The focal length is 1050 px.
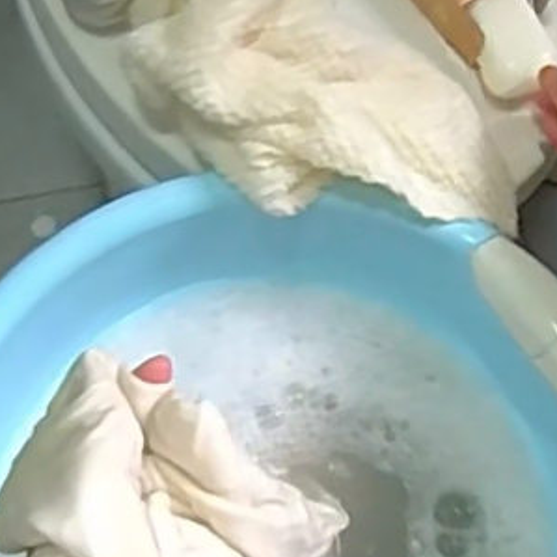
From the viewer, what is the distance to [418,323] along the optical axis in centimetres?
57.1

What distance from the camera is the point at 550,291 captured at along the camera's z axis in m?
0.510

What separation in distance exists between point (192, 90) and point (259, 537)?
20.8 cm

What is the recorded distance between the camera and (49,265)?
1.673ft

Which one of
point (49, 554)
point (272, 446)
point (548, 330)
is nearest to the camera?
point (49, 554)

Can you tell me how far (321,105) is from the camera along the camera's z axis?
0.493m

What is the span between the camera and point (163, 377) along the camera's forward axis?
1.365ft

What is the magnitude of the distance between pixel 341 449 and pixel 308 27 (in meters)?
0.218

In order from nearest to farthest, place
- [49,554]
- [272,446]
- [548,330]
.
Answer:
1. [49,554]
2. [548,330]
3. [272,446]

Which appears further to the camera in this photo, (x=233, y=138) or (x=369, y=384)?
(x=369, y=384)

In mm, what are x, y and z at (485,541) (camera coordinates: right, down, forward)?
(104, 132, 535)

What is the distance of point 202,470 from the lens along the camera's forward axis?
0.400m

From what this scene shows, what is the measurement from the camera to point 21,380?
508mm

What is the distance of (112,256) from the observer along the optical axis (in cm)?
53.4

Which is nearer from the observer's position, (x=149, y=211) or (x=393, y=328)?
(x=149, y=211)

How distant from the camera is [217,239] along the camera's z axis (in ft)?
1.835

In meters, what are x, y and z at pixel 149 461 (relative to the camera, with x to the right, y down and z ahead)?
(-0.050, 0.071, 0.412)

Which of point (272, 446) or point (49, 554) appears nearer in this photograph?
point (49, 554)

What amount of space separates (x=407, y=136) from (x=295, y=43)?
0.073m

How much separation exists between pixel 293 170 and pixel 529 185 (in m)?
0.142

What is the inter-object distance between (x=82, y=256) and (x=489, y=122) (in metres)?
0.231

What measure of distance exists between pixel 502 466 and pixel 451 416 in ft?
0.118

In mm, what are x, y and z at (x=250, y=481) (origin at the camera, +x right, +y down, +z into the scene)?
(-11, 79, 411)
